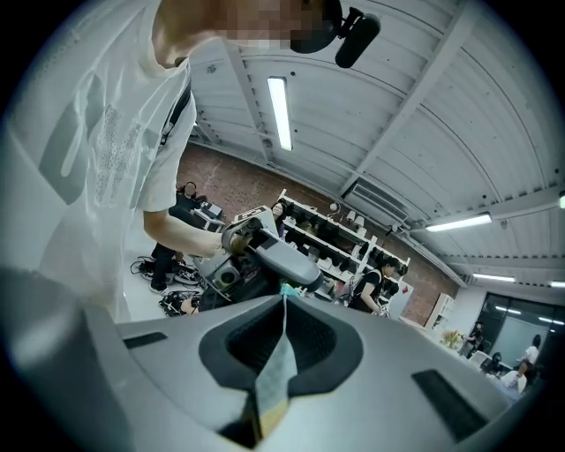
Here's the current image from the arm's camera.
Compute the depth of the surface at [398, 171] in camera coordinates. Around 162cm.
Work out how far the surface at [392, 297] is from the camera's viewpoint. Somewhere near 213cm.
Estimate the distance from the camera to the surface at [311, 169]. Approximately 303cm.
Compare the depth of the surface at [288, 147] and the surface at [395, 143]; which is closer to the camera? The nearer one is the surface at [395, 143].
Roughly how far is the surface at [392, 297] from the surface at [389, 177] in the actual scene? Best guess: 232cm.
Is the surface at [389, 177] set back farther from the camera than the surface at [277, 187]? (Y/N) N.
